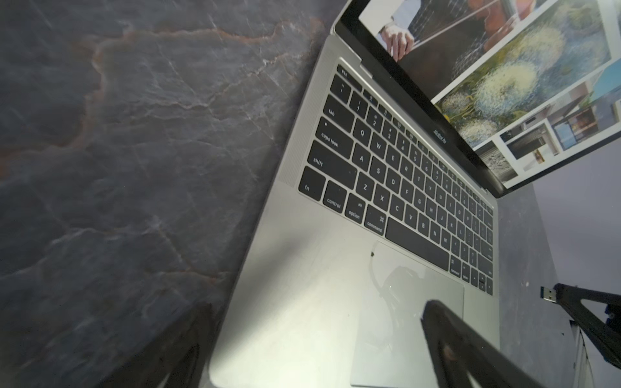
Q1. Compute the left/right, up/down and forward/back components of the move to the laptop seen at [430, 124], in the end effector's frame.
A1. 0.118 m right, then 0.045 m up, then 0.163 m forward

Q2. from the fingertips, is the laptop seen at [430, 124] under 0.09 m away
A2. no

